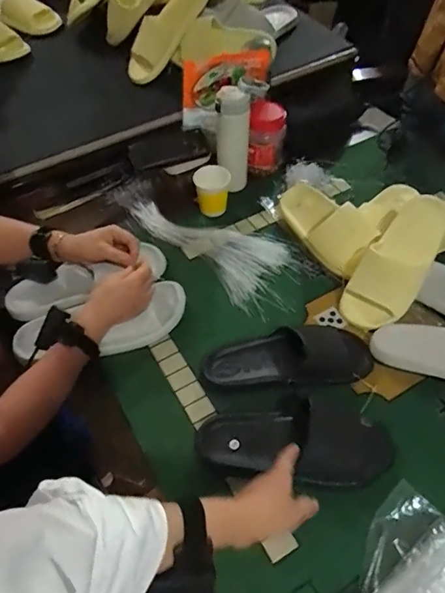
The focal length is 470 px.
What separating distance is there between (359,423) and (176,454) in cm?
27.0

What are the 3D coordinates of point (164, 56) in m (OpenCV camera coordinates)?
(-0.127, -0.523, 1.032)

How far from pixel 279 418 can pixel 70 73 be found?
96.1 cm

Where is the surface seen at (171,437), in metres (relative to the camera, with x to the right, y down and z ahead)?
(-0.076, 0.210, 0.704)

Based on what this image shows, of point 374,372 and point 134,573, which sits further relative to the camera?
point 374,372

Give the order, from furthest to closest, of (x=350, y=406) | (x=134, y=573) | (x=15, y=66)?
(x=15, y=66)
(x=350, y=406)
(x=134, y=573)

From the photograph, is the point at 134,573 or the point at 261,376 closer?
the point at 134,573

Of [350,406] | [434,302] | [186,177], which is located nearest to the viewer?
[350,406]

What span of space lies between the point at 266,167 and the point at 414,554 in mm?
739

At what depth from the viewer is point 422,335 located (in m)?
0.751

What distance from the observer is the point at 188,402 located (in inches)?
28.52

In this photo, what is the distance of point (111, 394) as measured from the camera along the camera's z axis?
698mm

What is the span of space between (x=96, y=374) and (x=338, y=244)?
46.7cm

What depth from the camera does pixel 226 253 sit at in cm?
89.1

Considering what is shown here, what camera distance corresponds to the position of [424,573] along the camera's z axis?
54.5 centimetres

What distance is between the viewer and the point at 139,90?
1.073 m

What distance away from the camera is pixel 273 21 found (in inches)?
46.65

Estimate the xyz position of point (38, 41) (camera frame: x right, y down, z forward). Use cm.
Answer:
(-44.3, -61.7, 114.4)

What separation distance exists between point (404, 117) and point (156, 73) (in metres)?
0.578

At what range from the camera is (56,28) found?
124.4cm

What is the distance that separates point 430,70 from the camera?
101.3 cm

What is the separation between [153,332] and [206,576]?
1.346 feet
